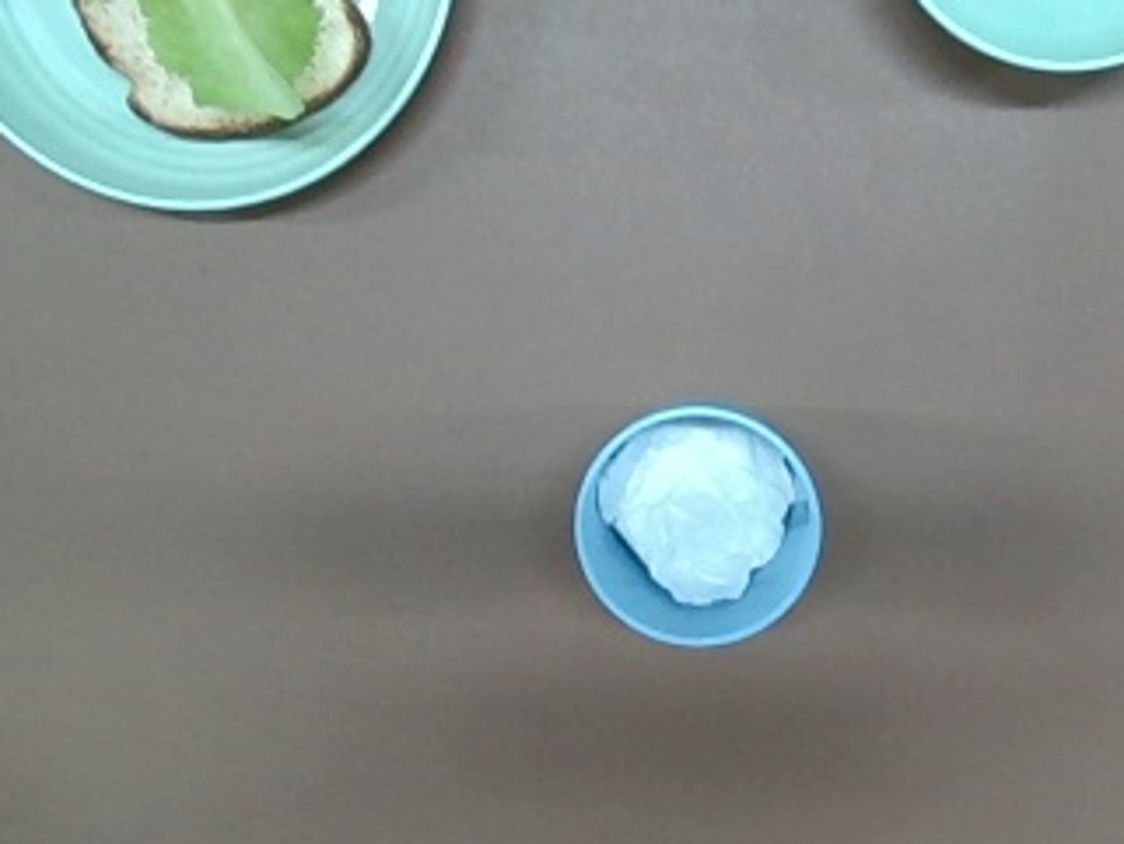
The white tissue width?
Roughly 6.4 cm.
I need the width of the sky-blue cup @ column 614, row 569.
Roughly 9.0 cm.
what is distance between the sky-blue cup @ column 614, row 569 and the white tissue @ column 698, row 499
Roughly 4.0 cm.
